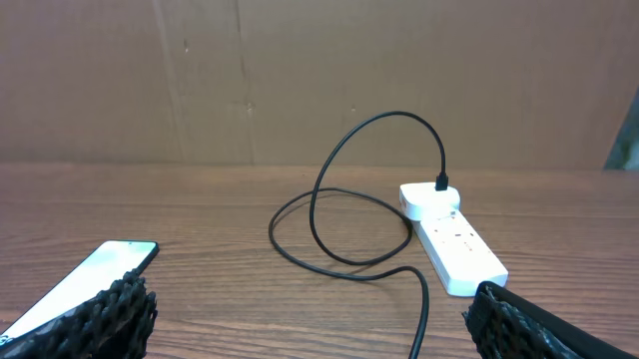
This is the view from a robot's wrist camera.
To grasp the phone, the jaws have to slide left.
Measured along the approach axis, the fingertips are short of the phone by 23.8 cm.
